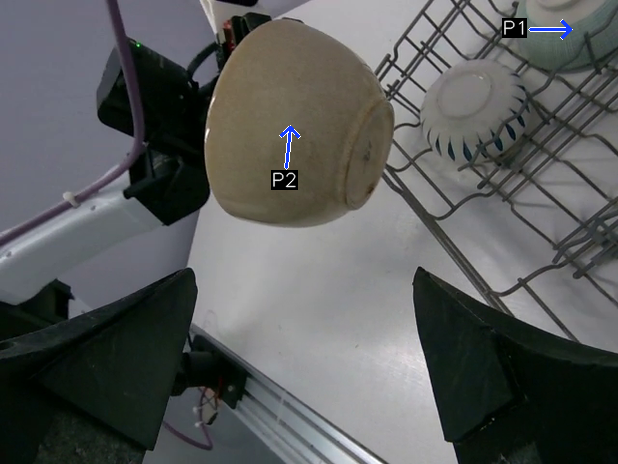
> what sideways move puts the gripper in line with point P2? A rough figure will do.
Seen from the wrist camera, point P2 is offset from the fingertips by 7 mm to the left.
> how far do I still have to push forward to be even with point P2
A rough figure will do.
Along where the gripper points, the separation between its tips and point P2 is 62 mm.
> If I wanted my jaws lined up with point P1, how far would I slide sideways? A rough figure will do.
With respect to the gripper tips, the lateral displacement of point P1 is 230 mm to the right.
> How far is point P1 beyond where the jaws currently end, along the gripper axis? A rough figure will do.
The axial distance from the jaws to point P1 is 274 mm.
